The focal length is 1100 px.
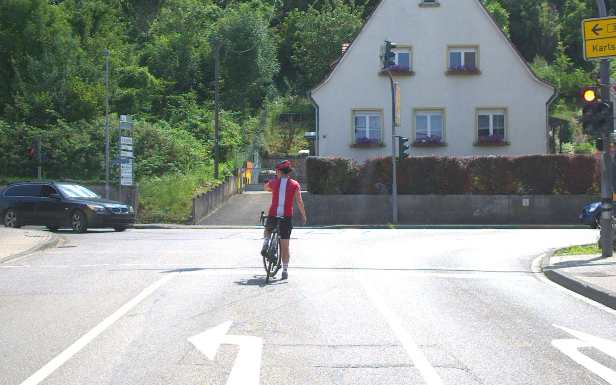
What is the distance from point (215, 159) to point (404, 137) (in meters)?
13.6

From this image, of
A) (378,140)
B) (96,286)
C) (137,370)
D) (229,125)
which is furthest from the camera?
(229,125)

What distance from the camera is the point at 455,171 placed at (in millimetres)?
40334

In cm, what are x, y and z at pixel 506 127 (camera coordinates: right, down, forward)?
(922, -279, 5048)

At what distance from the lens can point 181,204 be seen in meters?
42.3

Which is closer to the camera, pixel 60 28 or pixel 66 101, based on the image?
pixel 66 101

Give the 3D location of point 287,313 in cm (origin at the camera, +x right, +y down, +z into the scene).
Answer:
(-20, 131, 1162)

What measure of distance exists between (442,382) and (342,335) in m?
2.12

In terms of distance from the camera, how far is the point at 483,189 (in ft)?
133

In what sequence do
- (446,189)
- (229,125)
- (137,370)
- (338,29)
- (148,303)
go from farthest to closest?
(338,29) > (229,125) > (446,189) > (148,303) > (137,370)

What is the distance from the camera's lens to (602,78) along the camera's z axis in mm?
69552

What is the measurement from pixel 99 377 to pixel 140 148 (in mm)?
34614

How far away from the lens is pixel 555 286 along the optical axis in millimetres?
15017

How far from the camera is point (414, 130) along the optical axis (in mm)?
45827

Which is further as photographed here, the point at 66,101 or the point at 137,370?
the point at 66,101

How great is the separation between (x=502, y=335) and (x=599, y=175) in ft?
101

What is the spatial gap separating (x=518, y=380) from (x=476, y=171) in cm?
3249

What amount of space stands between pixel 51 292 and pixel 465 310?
17.3ft

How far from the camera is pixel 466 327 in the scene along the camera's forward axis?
11.0 metres

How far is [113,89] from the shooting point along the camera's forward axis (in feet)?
157

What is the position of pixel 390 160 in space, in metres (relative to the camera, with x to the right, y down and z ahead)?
(3.12, -1.01, 40.52)

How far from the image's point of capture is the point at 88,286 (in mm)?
14529

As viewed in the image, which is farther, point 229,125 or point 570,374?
point 229,125
